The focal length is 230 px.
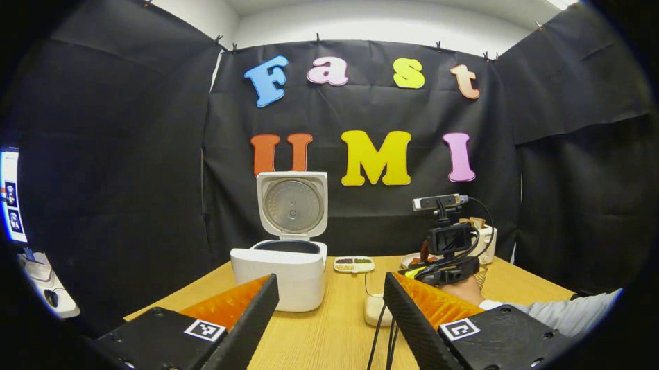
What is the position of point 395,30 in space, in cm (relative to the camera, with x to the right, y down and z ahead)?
(41.7, -115.6, 107.6)

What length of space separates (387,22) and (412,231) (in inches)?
60.22

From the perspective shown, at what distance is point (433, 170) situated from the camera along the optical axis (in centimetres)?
98.5

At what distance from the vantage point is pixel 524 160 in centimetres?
81.5

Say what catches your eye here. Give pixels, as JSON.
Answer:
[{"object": "pale sleeve", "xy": [562, 312]}, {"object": "open rice cooker", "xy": [280, 271]}]

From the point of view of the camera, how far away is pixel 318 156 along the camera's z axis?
3.377 feet

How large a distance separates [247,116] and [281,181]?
59.9 cm

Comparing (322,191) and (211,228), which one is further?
(211,228)

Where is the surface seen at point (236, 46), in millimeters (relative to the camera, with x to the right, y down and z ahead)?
(-592, -972, 1027)

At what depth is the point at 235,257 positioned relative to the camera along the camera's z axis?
429mm

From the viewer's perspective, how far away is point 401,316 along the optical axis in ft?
0.335

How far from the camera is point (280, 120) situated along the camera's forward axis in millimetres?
1036

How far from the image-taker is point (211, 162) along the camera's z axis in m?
0.993

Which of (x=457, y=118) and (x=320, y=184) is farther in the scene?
(x=457, y=118)

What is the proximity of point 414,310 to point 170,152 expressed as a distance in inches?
41.28

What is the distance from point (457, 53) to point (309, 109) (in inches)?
40.25

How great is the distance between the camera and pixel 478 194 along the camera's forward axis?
3.031 feet
